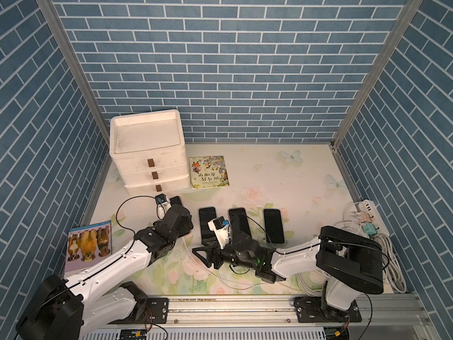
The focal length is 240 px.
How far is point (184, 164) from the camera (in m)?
0.944
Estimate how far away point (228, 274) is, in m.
0.823
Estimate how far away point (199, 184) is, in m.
1.061
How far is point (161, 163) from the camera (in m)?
0.908
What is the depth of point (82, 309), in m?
0.409
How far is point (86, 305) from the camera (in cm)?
43.5
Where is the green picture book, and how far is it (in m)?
(209, 171), 1.114 m
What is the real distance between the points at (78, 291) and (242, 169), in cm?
82.2
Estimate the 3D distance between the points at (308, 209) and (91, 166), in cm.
97.9
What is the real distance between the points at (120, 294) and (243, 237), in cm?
35.8
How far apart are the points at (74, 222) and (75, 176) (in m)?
0.186
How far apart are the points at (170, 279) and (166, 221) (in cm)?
29.7
